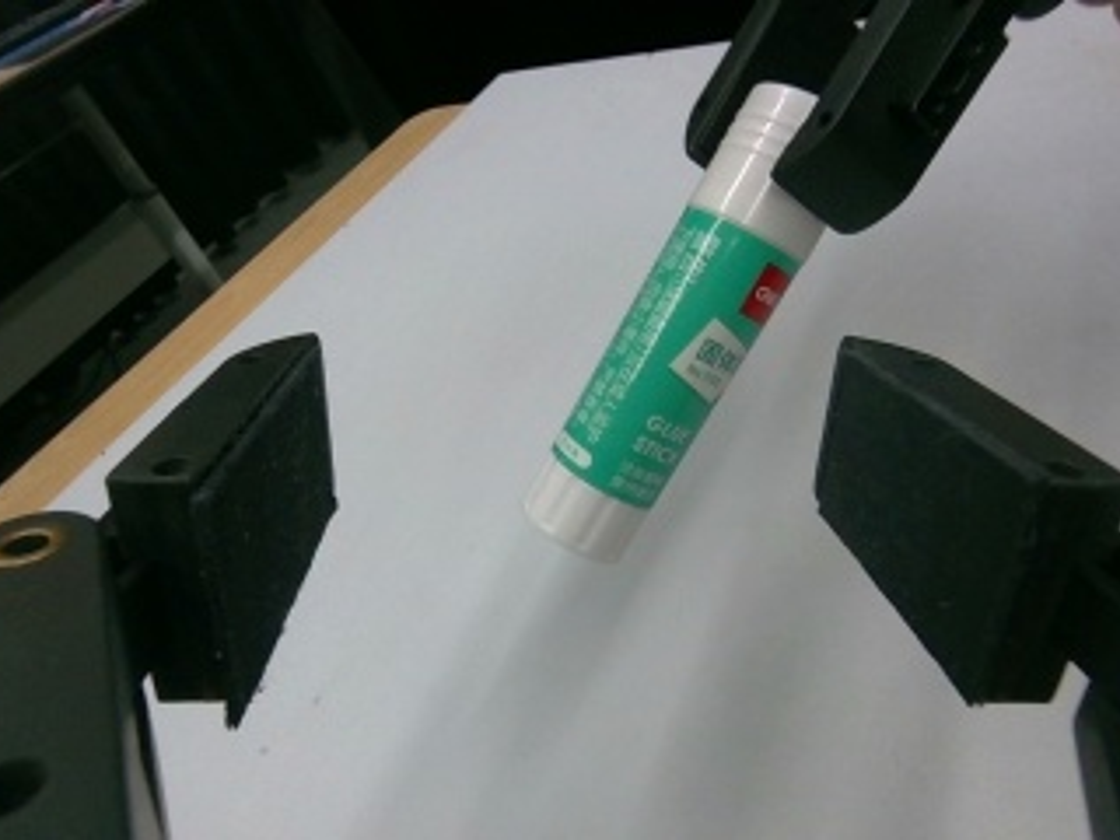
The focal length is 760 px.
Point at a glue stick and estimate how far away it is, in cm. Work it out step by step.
Location: (673, 351)
Edges: (639, 293), (746, 353)
Size in pixels = √((746 - 639)² + (353 - 293)²) = 123 px
Real size ≈ 2.4 cm
Distance from the camera = focal length × real size / size in pixels = 760 × 2.4 / 123 = 14.8 cm
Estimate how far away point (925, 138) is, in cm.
13.0
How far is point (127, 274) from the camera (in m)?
1.659
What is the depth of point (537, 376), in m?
0.307
